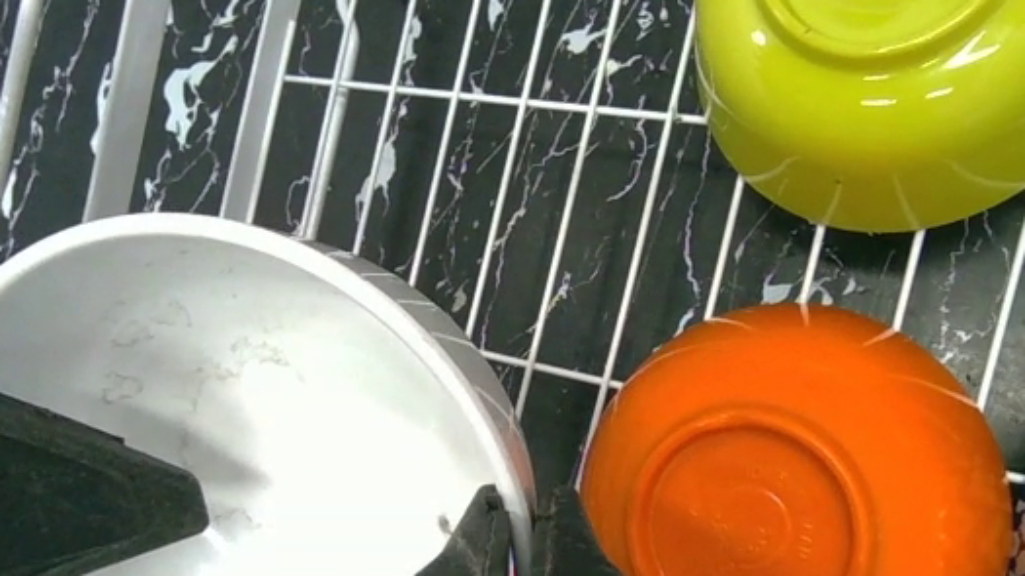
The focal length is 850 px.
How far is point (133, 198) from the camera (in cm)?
41.4
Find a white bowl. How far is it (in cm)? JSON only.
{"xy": [202, 332], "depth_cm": 15.4}
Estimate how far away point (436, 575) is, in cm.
10.1
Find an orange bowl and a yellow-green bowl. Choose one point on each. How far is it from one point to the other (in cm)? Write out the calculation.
Orange bowl: at (793, 489), depth ≈ 18.9 cm
Yellow-green bowl: at (914, 49), depth ≈ 18.3 cm
Offset across the image ≈ 9.9 cm
Depth offset = 18.9 − 18.3 = 0.6 cm
Straight-line distance = √(offset across the image² + depth offset²) = √(9.9² + 0.6²) = 9.9 cm
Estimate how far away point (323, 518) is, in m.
0.17
